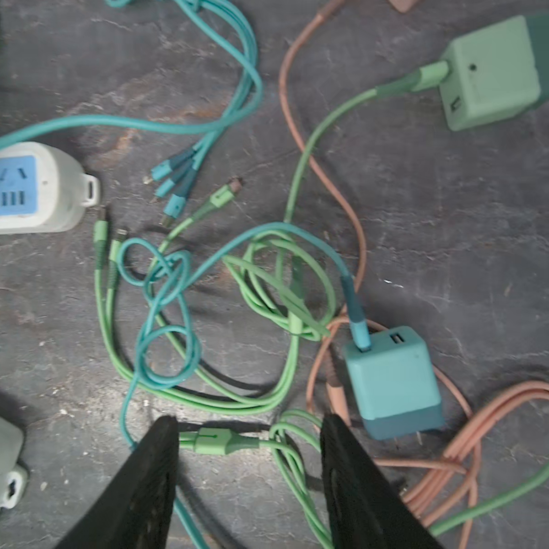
Where should a robot be, left or right of the teal plug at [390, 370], to pull it away from the side edge of the picture it's nearest? -> left
Making a two-panel strip of the green adapter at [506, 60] and the teal plug arranged as they are in the photo, which panel goes on the left, the green adapter or the teal plug? -> the teal plug
In photo terms, if a rope tied to the green adapter is pulled leftwards, does the green adapter move away from the centre or toward the centre? -> toward the centre
